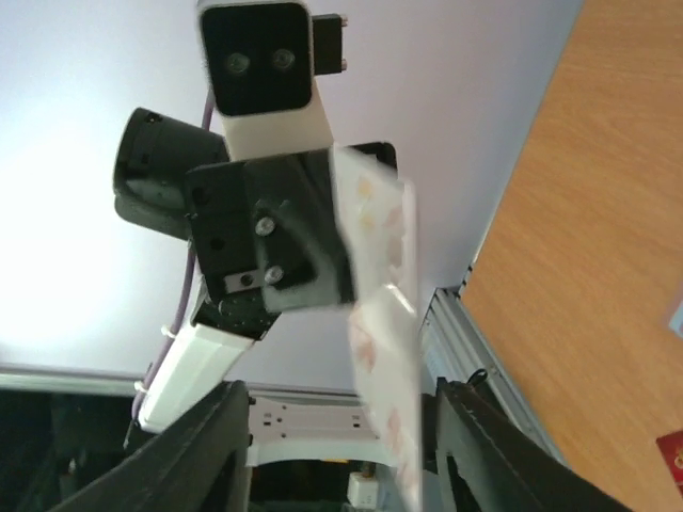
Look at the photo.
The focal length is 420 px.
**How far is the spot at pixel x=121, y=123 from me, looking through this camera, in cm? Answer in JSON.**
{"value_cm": 60.0}

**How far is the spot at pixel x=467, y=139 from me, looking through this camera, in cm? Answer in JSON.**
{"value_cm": 67.1}

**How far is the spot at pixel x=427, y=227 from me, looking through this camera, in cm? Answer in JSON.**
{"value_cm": 74.6}

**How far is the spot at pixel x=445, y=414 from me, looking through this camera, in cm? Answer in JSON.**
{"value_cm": 8.6}

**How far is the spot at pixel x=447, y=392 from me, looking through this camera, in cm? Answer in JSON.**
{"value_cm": 8.6}

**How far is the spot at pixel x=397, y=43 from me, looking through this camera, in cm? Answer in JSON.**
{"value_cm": 59.0}

